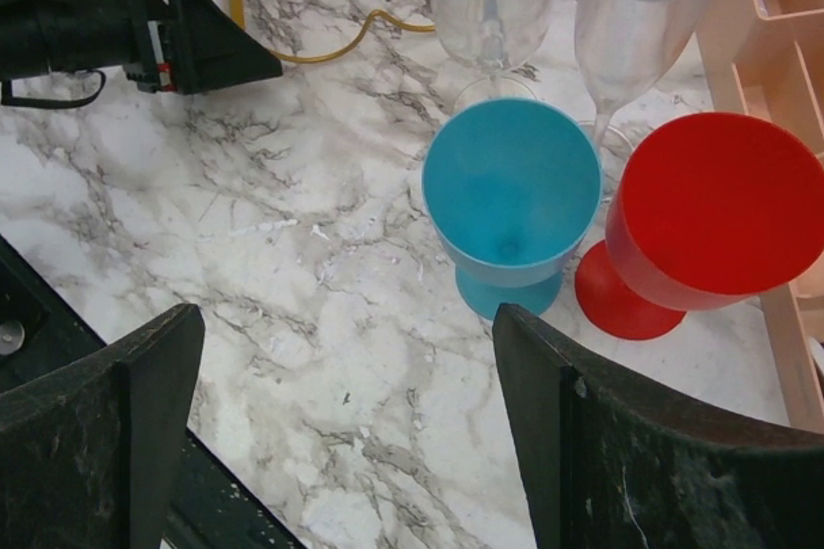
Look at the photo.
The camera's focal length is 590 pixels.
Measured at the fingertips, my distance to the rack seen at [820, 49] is 0.394m.
